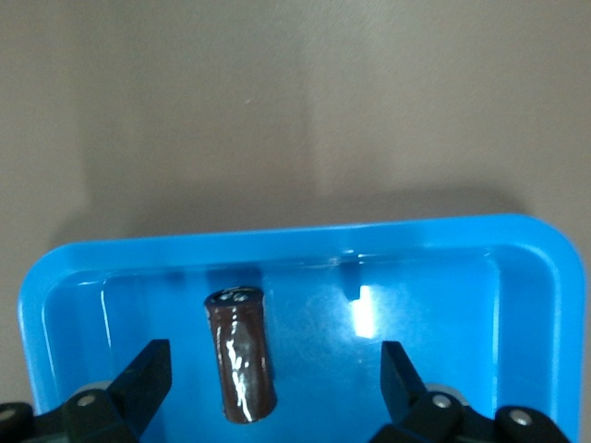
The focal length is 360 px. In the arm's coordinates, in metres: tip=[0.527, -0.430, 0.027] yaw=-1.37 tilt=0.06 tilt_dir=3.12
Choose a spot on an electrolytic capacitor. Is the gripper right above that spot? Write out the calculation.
Electrolytic capacitor: pixel (241, 353)
Going straight down, the gripper lands at: (280, 329)
Offset right in the image ≈ -0.017 m
Offset up in the image ≈ 0.000 m
Image right, in the arm's axes = (cos(yaw), sin(yaw)) = (cos(-1.37), sin(-1.37)) = (0.199, -0.980)
Image up, in the arm's axes = (-sin(yaw), cos(yaw)) = (0.980, 0.199)
Move = offset right * image right + offset up * image up = -0.017 * (0.199, -0.980) + 0.000 * (0.980, 0.199) = (-0.003, 0.017) m
Goal = tip + move = (0.527, -0.430) + (-0.003, 0.017) = (0.524, -0.413) m
Distance to move = sqrt((-0.003)^2 + 0.017^2) = 0.017 m
Lined up (within 0.02 m)? 0.017 < 0.02, so yes
